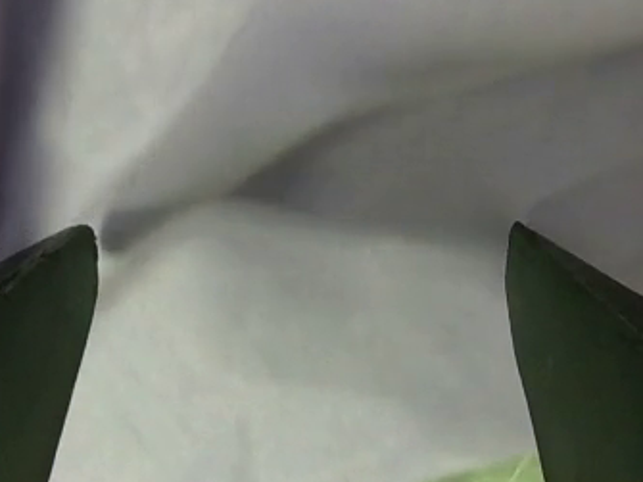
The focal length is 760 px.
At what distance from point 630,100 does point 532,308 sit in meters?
0.041

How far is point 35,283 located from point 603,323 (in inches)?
3.31

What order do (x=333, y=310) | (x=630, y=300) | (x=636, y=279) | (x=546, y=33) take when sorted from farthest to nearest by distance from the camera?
(x=333, y=310) > (x=636, y=279) > (x=546, y=33) > (x=630, y=300)

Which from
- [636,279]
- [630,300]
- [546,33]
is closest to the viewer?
[630,300]

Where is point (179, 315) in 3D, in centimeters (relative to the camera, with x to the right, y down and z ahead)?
(-3.4, 1.8, 18.4)

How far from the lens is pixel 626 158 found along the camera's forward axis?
0.447ft

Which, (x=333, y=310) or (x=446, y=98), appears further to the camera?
(x=333, y=310)

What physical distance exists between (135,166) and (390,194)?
5.5 cm

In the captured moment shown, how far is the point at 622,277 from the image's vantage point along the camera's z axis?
0.487 ft

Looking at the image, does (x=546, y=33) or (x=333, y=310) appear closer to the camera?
(x=546, y=33)

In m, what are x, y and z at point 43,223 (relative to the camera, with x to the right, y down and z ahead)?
(-0.065, -0.004, 0.178)

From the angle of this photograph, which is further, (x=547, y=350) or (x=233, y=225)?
(x=233, y=225)

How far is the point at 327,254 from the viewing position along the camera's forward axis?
0.164 meters

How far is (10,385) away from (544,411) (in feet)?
0.270

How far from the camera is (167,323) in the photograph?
0.187 metres

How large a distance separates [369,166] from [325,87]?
1.9 cm

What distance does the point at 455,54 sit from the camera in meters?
0.132

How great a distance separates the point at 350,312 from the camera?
0.170 metres

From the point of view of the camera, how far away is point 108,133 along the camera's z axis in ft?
0.525

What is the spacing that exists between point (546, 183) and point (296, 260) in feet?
0.184

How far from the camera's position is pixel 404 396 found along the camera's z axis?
0.587ft

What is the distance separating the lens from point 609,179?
13.9 centimetres

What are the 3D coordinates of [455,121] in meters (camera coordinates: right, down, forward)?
(0.025, -0.022, 0.140)
